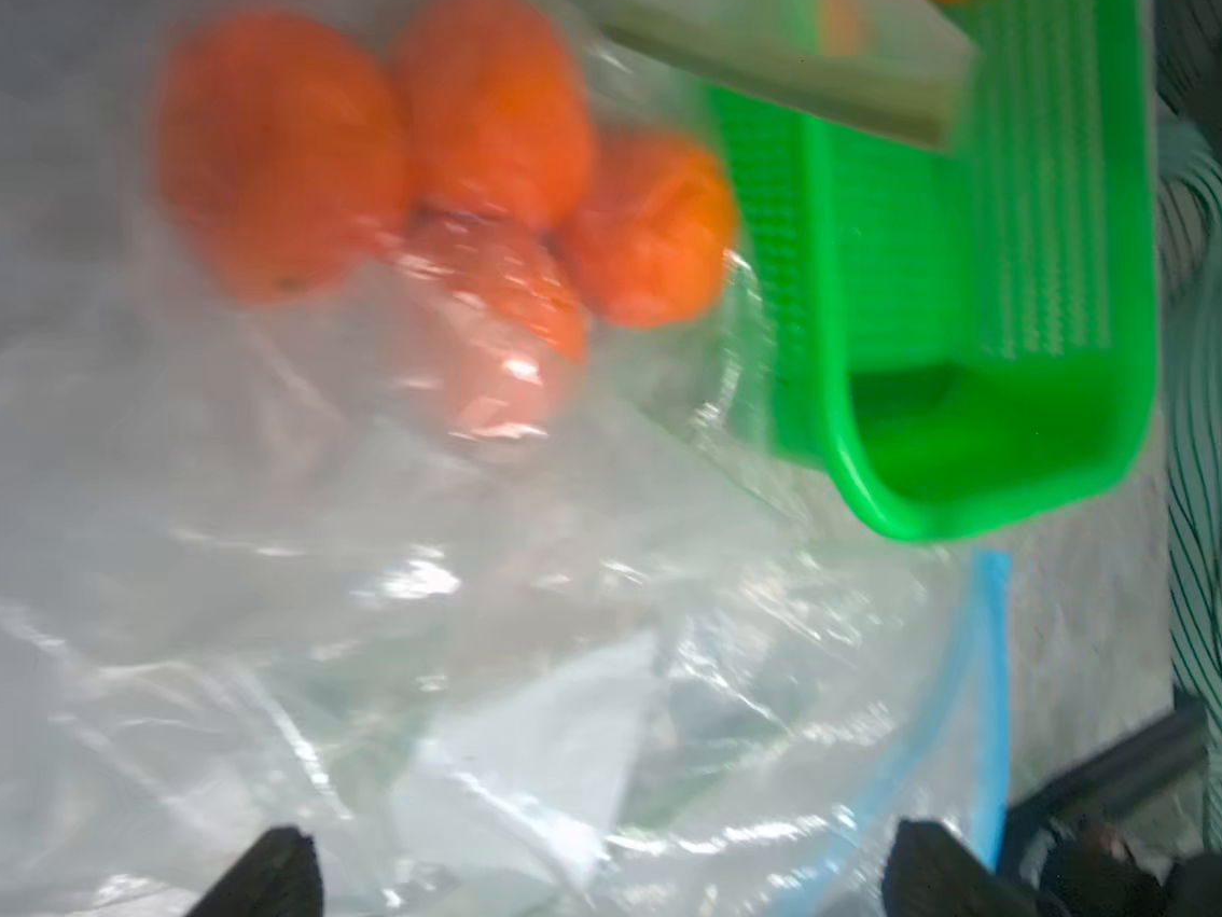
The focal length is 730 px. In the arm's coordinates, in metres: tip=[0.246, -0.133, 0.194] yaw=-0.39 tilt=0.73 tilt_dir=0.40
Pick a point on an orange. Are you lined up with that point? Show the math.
Orange: at (490, 78)
Where the gripper would land if lowered straight down: (316, 604)
Gap right in the image: about 0.037 m
Gap up in the image: about 0.158 m
Image right, in the arm's axes = (cos(yaw), sin(yaw)) = (cos(-0.39), sin(-0.39)) = (0.925, -0.380)
Image up, in the arm's axes = (-sin(yaw), cos(yaw)) = (0.380, 0.925)
Move = gap right * image right + gap up * image up = 0.037 * (0.925, -0.380) + 0.158 * (0.380, 0.925) = (0.094, 0.132) m
Goal = tip + move = (0.246, -0.133) + (0.094, 0.132) = (0.340, -0.001) m
Length of the move = sqrt(0.094^2 + 0.132^2) = 0.162 m
Lined up (within 0.02 m)? 0.162 >= 0.02, so no
